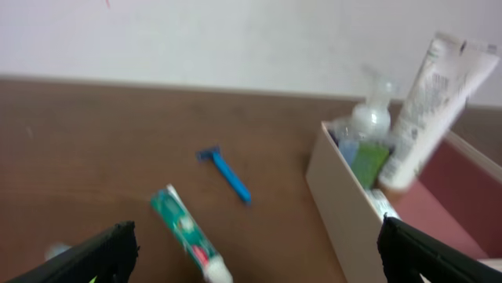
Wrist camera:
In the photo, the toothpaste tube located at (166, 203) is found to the left of the gripper.
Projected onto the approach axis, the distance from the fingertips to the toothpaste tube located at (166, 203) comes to 0.160 metres.
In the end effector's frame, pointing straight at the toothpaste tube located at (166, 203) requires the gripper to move down.
